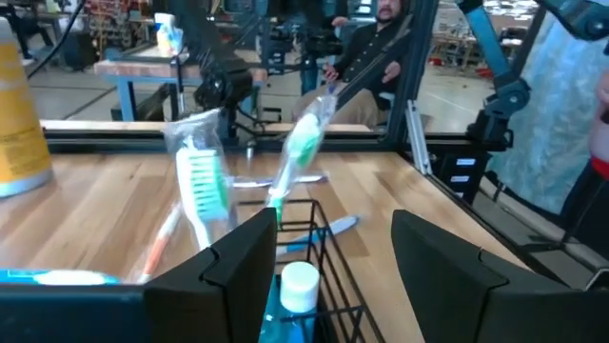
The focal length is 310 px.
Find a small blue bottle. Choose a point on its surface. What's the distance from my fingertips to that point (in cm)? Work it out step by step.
Where the fingertips would meet: at (335, 228), depth ≈ 11.0 cm
Small blue bottle: at (299, 291), depth ≈ 17.4 cm
Ahead = object depth - fingertip depth = 17.4 - 11.0 = 6.4 cm
Right of the fingertips ≈ -1.4 cm
Down from the fingertips ≈ 4.7 cm
Distance = √(ahead² + right² + down²) = √(6.4² + (-1.4)² + 4.7²) = 8.1 cm
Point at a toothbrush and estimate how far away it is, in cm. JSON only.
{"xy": [345, 223], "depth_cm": 39.8}
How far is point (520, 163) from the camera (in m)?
2.097
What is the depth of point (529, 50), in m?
2.102
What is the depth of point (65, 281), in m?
0.277
